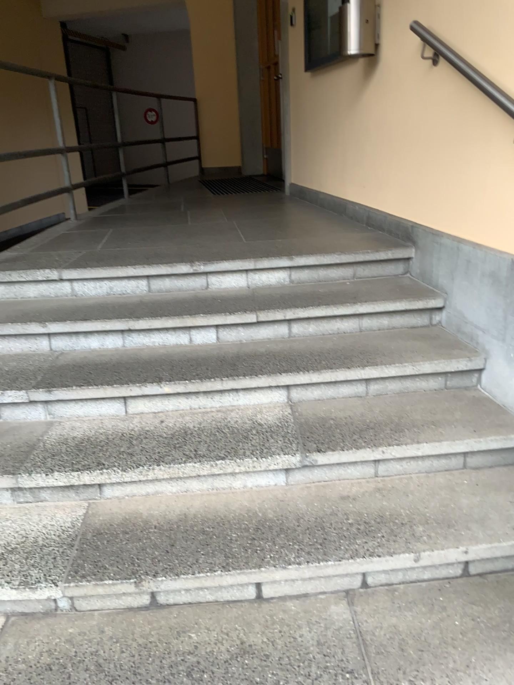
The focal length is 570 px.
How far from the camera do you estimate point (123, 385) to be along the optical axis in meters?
2.10

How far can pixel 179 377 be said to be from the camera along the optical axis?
7.00 feet

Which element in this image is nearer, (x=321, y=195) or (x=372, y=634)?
(x=372, y=634)

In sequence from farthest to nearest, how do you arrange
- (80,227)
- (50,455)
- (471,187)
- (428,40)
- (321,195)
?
(321,195) → (80,227) → (428,40) → (471,187) → (50,455)

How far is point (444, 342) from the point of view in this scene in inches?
89.1

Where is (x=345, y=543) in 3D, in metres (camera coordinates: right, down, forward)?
(0.26, 0.60, 1.63)

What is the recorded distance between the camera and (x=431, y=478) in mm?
1878

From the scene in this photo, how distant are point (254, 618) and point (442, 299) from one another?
1467 mm

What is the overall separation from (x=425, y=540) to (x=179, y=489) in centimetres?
79

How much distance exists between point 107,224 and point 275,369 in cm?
188

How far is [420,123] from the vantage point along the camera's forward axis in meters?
2.51

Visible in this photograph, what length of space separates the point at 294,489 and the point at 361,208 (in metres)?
2.06

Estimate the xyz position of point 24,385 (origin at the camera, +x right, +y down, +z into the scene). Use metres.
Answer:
(-0.86, 0.19, 2.12)

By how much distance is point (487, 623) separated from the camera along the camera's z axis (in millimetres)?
1521

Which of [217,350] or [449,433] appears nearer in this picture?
[449,433]

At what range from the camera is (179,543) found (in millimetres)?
1659

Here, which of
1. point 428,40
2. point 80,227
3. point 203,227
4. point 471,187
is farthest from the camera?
point 80,227

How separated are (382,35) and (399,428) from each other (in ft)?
6.46

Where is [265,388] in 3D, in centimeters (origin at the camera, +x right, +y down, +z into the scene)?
(3, 20, 214)

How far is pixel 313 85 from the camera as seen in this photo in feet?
13.6

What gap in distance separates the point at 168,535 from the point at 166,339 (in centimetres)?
90

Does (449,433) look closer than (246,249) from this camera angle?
Yes

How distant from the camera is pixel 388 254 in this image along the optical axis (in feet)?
8.79
